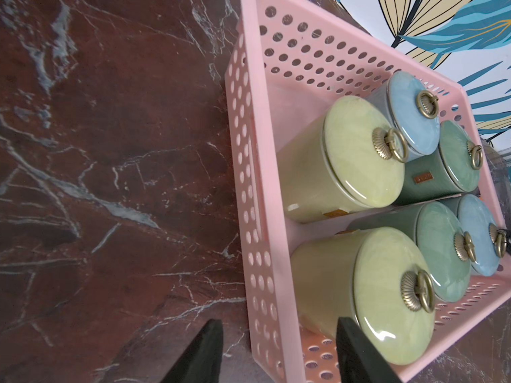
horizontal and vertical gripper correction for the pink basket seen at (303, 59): Right: 2.3 cm, then up: 10.3 cm.
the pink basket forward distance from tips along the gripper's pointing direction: 18.8 cm.
